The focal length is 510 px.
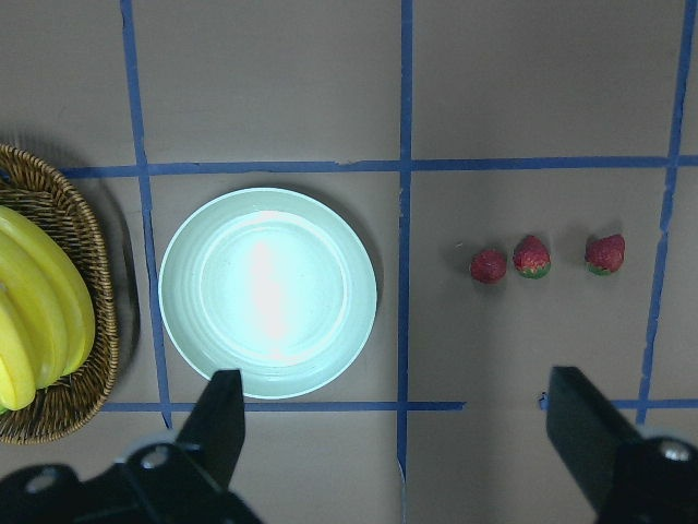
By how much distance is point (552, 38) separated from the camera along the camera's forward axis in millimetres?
432

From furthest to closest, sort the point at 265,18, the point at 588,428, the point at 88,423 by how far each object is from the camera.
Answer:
the point at 88,423 → the point at 265,18 → the point at 588,428

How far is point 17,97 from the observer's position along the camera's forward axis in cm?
44.8

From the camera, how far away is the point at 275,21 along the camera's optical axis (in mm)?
432

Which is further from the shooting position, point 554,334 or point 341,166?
point 554,334

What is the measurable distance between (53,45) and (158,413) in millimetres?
354

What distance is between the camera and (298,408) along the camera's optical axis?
0.512 m

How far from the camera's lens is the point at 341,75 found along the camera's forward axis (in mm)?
441

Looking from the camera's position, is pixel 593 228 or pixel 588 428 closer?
pixel 588 428

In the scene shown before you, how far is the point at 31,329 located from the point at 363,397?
29.7cm

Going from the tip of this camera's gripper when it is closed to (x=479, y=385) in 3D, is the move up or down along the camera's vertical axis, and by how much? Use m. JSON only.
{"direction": "down", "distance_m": 0.086}

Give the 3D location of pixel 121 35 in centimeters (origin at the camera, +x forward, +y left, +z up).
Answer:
(43.6, 20.2, 19.2)

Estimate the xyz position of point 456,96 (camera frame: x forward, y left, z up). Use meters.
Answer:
(0.443, -0.085, 0.142)

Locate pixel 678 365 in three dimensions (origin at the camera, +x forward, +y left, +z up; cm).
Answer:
(49.7, -31.4, -10.3)

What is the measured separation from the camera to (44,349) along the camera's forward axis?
41.9 centimetres

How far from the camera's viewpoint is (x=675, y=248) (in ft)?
1.548

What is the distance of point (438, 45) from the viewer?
0.434 metres

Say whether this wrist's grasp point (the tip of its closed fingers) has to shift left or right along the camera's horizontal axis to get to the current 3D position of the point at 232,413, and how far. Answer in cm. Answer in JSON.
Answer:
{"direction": "left", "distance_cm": 4.4}

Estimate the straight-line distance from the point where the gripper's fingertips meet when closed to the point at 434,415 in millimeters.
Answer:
377

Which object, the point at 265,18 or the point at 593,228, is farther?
the point at 593,228

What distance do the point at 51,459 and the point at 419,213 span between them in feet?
1.490

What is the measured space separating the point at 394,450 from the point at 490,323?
0.163 metres

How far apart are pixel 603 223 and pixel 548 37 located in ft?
0.561

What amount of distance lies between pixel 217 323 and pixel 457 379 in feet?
0.784

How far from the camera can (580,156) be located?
45.4 centimetres

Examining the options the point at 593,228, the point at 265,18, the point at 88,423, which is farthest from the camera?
the point at 88,423

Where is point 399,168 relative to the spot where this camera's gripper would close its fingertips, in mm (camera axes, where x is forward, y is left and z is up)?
(298, -26, 120)
